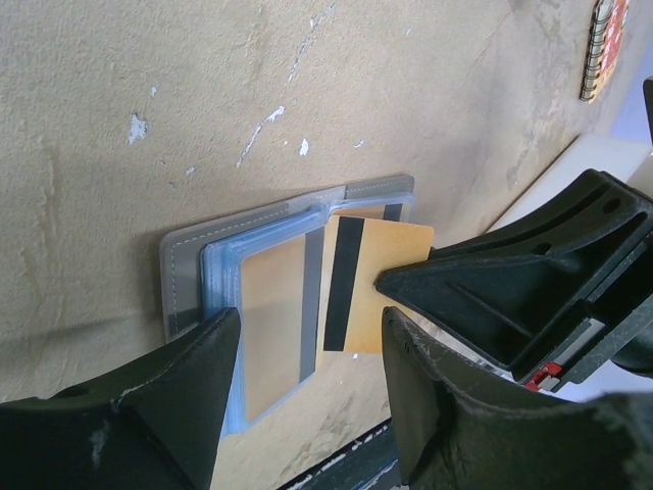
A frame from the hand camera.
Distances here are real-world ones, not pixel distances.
est. distance pixel (380, 181) to pixel (350, 377):
148 millimetres.
farthest of pixel (350, 377) and pixel (245, 268):
Pixel (350, 377).
depth of pixel (30, 337):
121 millimetres.
camera range to pixel (380, 181):
222 millimetres.
farthest of pixel (403, 433) and pixel (307, 44):
Pixel (307, 44).
camera depth of pixel (272, 89):
150 millimetres.
